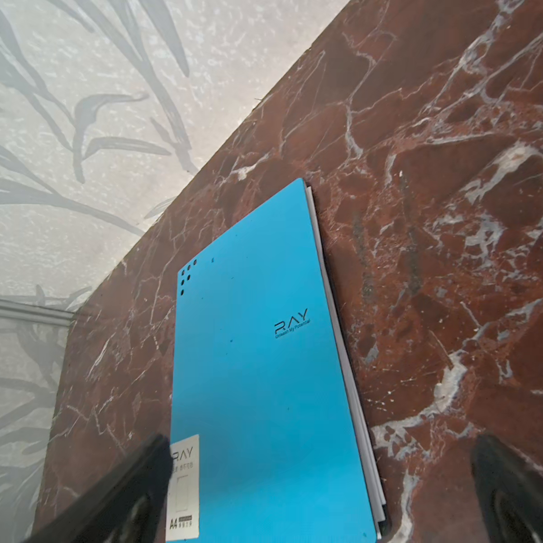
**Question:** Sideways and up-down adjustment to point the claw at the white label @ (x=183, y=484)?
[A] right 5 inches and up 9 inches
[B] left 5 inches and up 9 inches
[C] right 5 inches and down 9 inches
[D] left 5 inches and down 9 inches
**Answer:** [D]

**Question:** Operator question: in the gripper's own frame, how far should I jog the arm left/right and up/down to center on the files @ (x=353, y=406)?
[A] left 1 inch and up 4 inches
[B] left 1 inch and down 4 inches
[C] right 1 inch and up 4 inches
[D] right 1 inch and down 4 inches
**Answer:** [D]

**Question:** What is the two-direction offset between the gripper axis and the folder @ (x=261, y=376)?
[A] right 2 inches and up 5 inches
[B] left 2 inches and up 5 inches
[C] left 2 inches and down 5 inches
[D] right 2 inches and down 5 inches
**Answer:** [C]

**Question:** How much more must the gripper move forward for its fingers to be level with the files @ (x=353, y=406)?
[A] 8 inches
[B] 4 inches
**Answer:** [B]

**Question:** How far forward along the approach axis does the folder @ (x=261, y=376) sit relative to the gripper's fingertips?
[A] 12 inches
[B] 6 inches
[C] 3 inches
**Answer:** [B]

